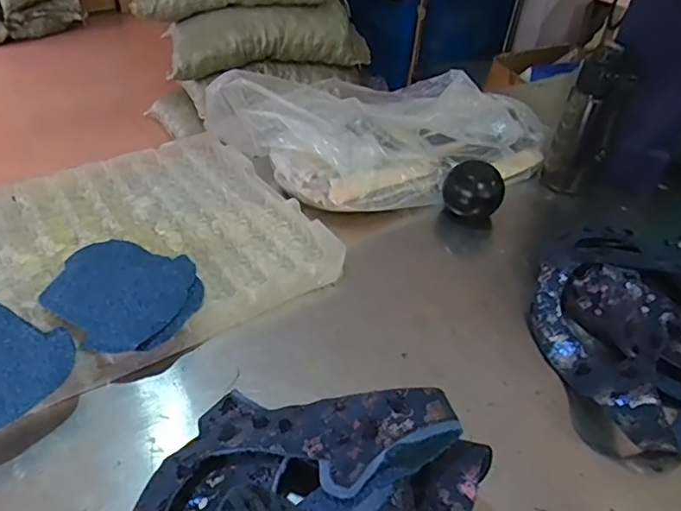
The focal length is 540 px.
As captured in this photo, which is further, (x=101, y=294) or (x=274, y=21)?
(x=274, y=21)

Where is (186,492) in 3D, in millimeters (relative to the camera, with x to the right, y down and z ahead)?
(-127, 195, 443)

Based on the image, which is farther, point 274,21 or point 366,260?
point 274,21

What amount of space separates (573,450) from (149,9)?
8.709ft

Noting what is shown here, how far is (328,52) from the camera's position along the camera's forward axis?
9.214 feet

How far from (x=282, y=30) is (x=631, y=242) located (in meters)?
2.317

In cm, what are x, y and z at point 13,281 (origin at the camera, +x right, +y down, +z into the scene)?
(-37.9, 3.0, 61.0)

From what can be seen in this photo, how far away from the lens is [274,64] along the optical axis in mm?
2768

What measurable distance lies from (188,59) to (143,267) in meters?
2.222

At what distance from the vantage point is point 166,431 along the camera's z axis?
1.602 ft

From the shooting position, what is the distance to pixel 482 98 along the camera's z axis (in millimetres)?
946

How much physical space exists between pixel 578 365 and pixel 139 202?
23.40 inches

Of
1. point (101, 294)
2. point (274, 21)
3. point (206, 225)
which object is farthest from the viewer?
point (274, 21)

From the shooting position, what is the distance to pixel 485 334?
0.610 m

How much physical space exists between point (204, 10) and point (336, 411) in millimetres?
2628

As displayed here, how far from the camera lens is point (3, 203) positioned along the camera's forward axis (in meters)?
0.716

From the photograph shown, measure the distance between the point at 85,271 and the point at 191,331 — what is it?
0.147m

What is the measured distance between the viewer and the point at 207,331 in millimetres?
579

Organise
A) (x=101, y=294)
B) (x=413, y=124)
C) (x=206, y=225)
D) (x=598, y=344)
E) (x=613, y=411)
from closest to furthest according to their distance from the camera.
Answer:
(x=613, y=411) → (x=101, y=294) → (x=598, y=344) → (x=206, y=225) → (x=413, y=124)

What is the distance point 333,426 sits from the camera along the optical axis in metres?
0.442

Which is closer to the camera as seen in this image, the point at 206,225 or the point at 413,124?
the point at 206,225

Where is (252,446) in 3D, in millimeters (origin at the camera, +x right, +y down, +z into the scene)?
(-73, 158, 448)

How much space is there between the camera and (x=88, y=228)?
2.262 ft
